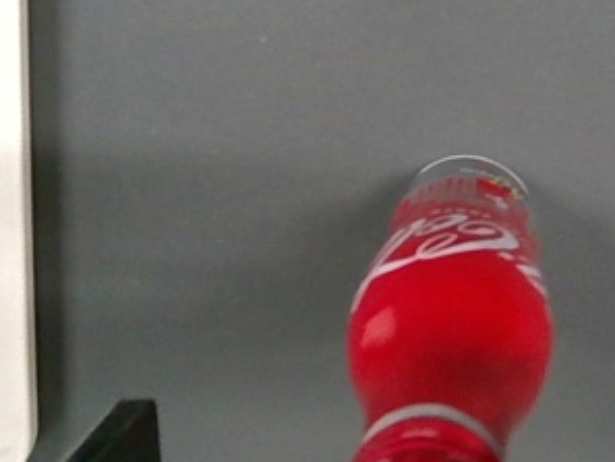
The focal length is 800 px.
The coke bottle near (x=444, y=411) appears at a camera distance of 14.8 cm.
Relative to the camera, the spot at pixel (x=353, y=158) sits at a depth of 30.7 cm.
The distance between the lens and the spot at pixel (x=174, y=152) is 32.1 cm.
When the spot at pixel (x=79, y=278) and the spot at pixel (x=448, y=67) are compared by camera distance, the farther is the spot at pixel (x=79, y=278).
